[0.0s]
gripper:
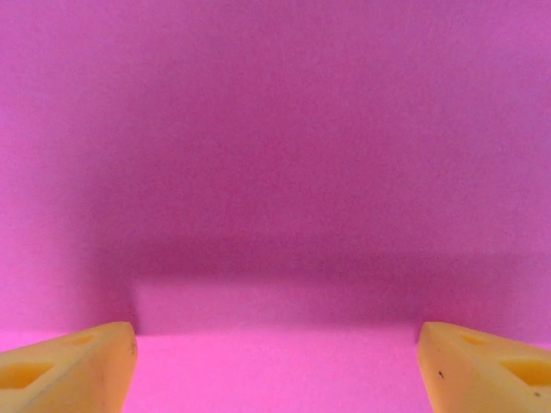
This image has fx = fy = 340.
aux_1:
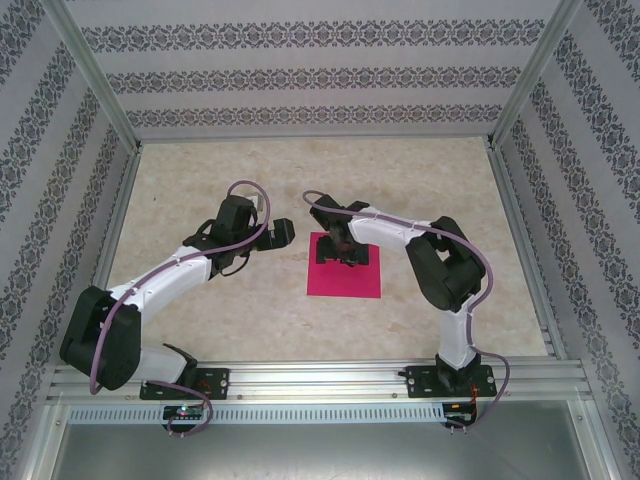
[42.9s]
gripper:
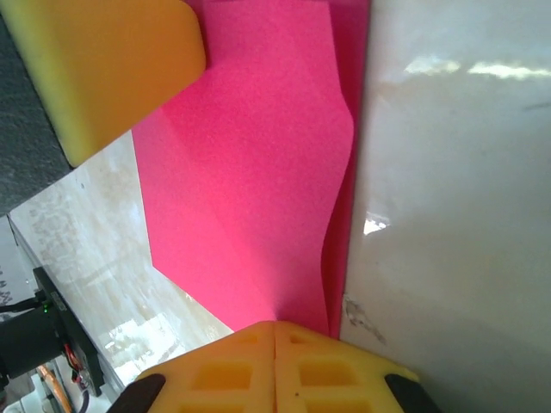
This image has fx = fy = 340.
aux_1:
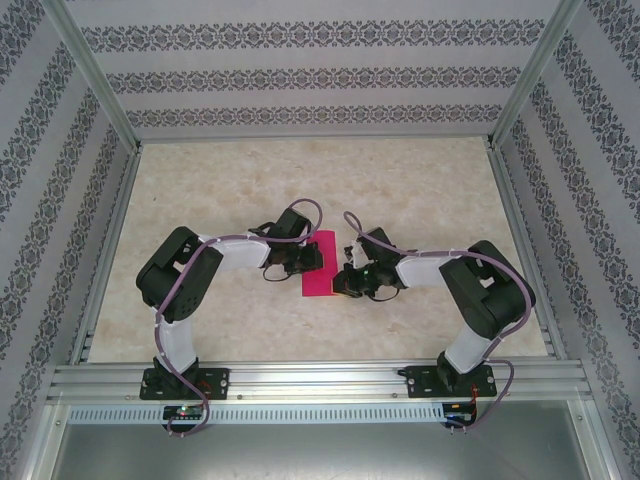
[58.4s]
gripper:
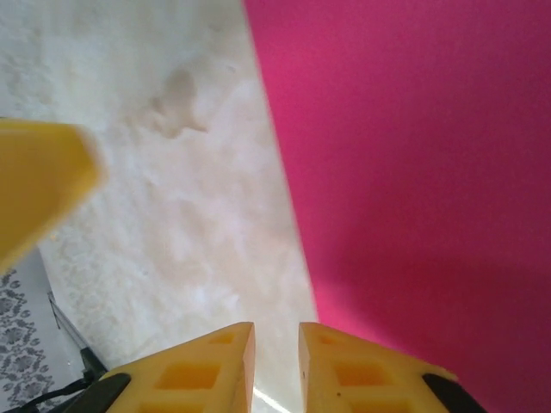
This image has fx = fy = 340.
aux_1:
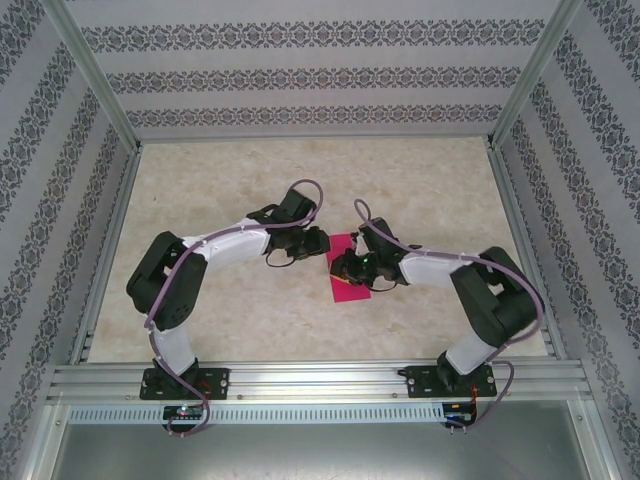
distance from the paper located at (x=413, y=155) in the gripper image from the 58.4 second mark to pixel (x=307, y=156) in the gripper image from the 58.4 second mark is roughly 0.032 m
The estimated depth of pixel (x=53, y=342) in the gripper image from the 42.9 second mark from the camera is 0.365 m.
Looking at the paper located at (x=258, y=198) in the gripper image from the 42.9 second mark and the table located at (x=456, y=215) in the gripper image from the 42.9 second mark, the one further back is the paper.
